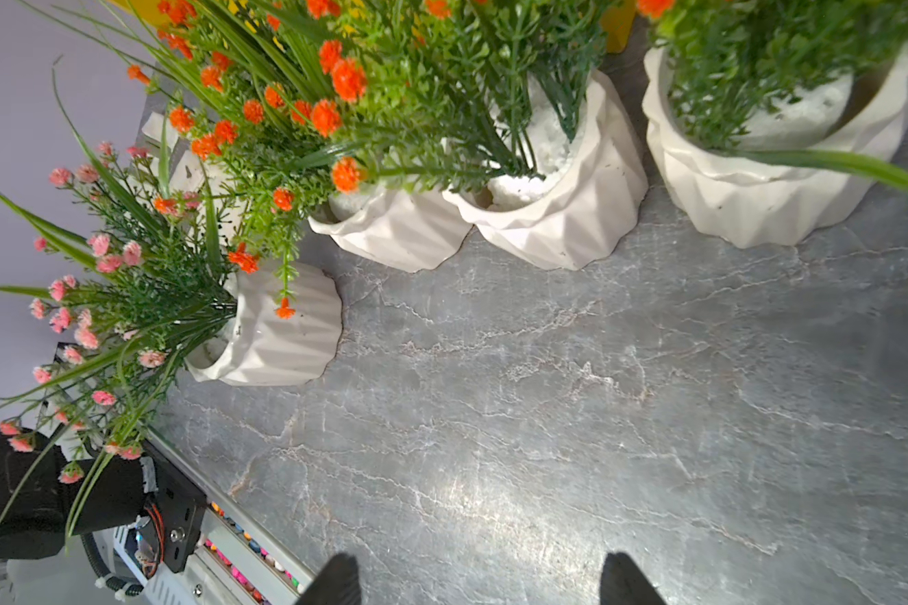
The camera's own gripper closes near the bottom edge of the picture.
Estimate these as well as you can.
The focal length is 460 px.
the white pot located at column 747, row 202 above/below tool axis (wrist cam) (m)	up 0.048
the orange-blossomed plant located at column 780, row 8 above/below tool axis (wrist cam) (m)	up 0.102
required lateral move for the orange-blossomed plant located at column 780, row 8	right
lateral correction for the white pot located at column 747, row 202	right
